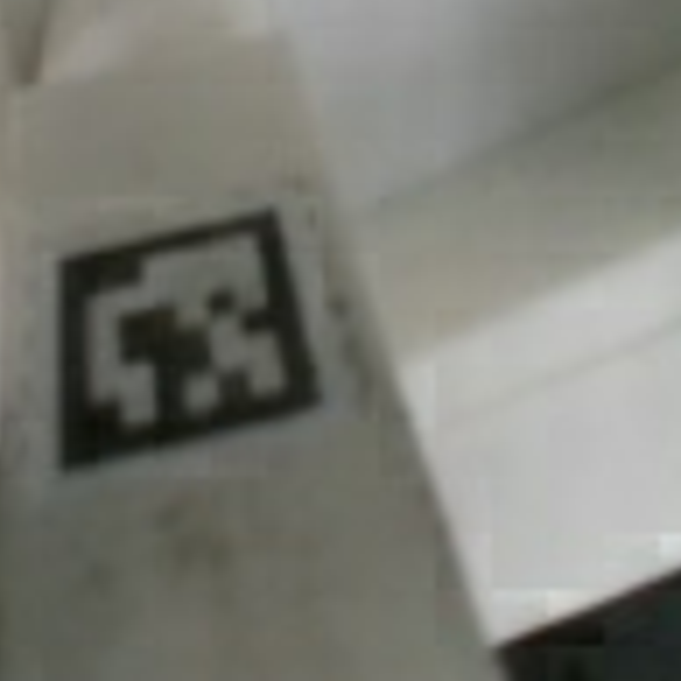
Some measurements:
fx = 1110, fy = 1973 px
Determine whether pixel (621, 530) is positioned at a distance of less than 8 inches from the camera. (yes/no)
yes
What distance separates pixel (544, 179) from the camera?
6.0 inches
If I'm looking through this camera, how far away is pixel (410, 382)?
5.5 inches
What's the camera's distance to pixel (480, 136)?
6.3 inches
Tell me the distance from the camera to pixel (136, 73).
4.1 inches
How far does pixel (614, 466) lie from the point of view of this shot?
5.7 inches
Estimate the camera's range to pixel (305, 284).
3.4 inches
